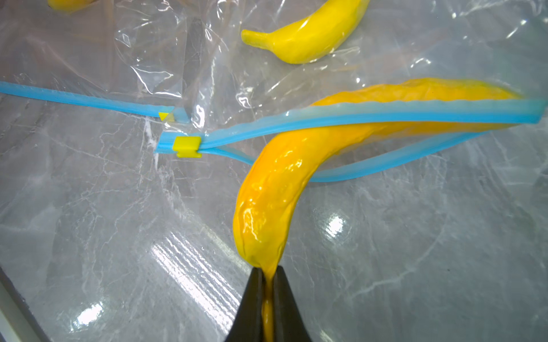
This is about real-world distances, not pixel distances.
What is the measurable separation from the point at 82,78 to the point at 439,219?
375mm

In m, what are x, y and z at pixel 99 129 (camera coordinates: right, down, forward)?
(-0.175, -0.036, 0.199)

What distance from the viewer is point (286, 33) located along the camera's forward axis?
169 millimetres

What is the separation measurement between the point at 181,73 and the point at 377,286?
0.827ft

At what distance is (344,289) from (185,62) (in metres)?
0.246

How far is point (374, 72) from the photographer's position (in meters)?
0.184

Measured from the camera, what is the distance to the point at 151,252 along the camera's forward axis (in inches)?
6.41

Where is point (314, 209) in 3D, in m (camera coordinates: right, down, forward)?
(0.038, 0.033, 0.158)

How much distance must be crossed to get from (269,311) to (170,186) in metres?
0.140

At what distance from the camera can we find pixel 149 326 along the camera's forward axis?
149mm

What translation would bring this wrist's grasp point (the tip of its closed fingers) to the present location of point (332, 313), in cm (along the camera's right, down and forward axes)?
(4.7, 4.8, 4.4)

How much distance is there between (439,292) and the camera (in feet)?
0.447

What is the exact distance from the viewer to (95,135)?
19.8 cm

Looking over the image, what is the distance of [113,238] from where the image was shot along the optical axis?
16.9cm

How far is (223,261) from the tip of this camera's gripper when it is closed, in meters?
0.073

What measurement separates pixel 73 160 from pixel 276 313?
241 mm

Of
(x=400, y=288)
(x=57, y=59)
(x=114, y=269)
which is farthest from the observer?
(x=57, y=59)

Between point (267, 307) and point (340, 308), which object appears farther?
point (340, 308)

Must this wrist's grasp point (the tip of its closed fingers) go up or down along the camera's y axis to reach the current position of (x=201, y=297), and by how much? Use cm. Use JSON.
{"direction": "down", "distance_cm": 4.5}

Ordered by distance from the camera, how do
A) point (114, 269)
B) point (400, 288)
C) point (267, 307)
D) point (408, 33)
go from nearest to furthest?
point (267, 307)
point (400, 288)
point (114, 269)
point (408, 33)

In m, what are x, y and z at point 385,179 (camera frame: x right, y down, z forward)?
(0.098, 0.010, 0.159)

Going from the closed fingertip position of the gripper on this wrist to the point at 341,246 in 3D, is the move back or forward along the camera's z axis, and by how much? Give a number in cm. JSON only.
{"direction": "forward", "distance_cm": 5.4}

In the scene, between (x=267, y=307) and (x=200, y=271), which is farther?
(x=200, y=271)

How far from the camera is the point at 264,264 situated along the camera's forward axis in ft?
0.280

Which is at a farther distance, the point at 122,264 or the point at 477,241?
the point at 122,264

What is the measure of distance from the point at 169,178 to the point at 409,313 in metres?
0.214

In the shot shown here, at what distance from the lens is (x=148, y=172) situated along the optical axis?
0.595 ft
